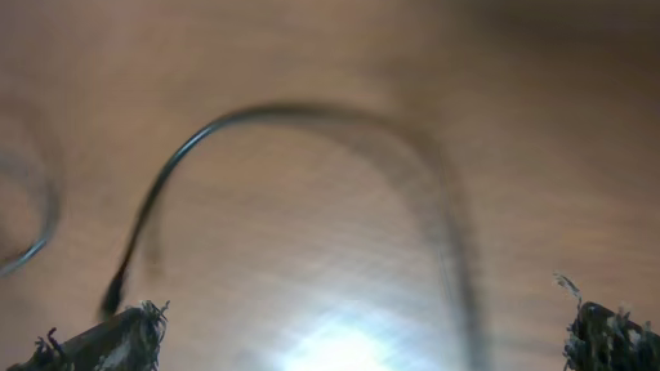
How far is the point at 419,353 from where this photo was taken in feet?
0.674

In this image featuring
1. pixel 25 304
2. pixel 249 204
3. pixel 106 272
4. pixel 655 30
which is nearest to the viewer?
pixel 655 30

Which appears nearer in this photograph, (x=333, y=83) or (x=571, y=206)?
(x=571, y=206)

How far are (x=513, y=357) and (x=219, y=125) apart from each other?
0.634 feet

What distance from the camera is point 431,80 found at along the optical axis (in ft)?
0.662

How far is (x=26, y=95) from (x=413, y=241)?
258 millimetres

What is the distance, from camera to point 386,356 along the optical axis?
211 mm

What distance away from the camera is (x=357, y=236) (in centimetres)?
21.4

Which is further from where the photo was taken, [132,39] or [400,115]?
[132,39]

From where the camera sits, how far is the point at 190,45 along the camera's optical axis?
9.46 inches

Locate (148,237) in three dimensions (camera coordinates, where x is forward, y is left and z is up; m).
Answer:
(0.251, 0.106, -0.031)

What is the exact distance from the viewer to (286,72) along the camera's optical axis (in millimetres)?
224

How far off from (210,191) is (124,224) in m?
0.063

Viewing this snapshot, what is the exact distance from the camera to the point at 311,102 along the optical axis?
220 millimetres

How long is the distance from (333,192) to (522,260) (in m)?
0.098

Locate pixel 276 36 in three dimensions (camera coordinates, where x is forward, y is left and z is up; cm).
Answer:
(22.5, 2.8, 7.8)

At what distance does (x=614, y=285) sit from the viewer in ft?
0.589

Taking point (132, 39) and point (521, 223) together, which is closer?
point (521, 223)

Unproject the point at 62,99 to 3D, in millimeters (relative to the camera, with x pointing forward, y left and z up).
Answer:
(267, 165, 53)

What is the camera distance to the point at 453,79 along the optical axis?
0.652ft

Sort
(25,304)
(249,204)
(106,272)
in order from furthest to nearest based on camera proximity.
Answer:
1. (25,304)
2. (106,272)
3. (249,204)

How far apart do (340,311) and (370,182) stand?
0.069 metres

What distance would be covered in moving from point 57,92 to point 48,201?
0.069m
